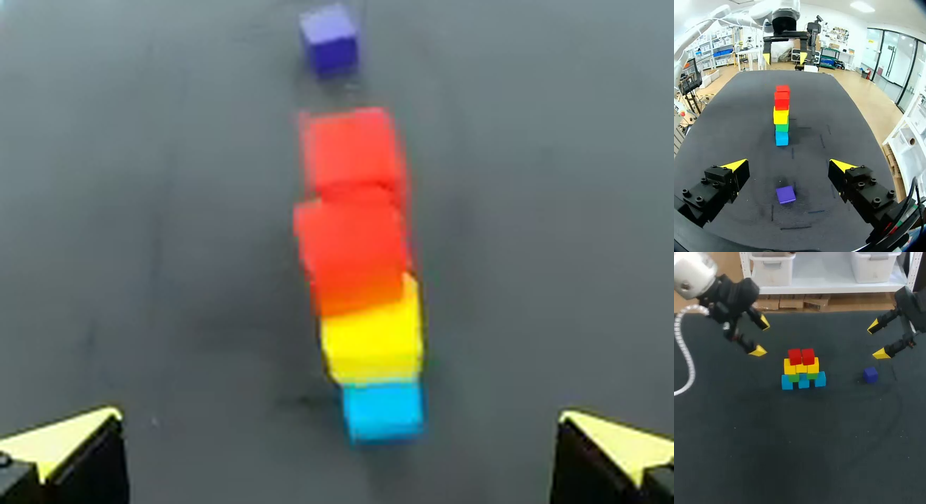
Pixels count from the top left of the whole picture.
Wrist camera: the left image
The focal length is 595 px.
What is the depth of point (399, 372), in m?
0.206
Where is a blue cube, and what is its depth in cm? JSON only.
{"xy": [387, 406], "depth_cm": 23.5}
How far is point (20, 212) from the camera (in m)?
0.345
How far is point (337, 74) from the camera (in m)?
0.389
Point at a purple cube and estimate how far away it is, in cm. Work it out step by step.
Position in the image: (331, 35)
Endpoints: (323, 6), (340, 75)
Apparent size = √((340 - 323)² + (75 - 6)²) = 71 px
True size ≈ 4.7 cm
Distance = focal length × true size / apparent size = 595 × 4.7 / 71 = 39.4 cm
